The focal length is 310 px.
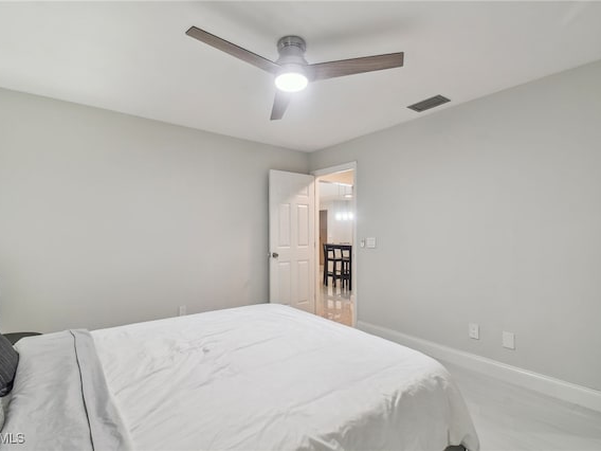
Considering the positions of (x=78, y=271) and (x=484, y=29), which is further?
(x=78, y=271)

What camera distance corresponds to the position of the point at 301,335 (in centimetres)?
188

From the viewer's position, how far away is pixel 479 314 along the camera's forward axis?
285 cm

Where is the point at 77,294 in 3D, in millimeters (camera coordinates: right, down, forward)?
(-2069, 642, 2801)

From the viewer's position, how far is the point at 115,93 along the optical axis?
2.63m

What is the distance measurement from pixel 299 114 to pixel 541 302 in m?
2.66

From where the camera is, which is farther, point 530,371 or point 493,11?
point 530,371

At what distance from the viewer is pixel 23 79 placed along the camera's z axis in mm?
2369

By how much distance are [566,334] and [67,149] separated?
14.5 feet

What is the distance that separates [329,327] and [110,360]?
4.10 ft

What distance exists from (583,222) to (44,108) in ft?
14.6

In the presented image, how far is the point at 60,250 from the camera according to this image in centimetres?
273

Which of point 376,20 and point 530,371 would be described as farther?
point 530,371

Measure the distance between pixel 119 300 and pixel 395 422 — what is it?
2.84 meters

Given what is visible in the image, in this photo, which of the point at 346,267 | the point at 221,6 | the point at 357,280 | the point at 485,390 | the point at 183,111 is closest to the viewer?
the point at 221,6

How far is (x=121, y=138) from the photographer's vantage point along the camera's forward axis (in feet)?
10.0

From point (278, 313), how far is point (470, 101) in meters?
2.56

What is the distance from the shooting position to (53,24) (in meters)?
1.76

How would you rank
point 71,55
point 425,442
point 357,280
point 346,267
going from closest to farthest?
point 425,442 → point 71,55 → point 357,280 → point 346,267

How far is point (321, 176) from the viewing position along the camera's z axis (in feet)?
15.0

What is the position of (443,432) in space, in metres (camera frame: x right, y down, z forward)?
(0.61, 0.88, 1.35)

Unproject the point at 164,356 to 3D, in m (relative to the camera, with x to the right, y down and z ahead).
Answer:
(-0.70, 0.67, 1.57)

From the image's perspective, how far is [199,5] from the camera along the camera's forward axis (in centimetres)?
165
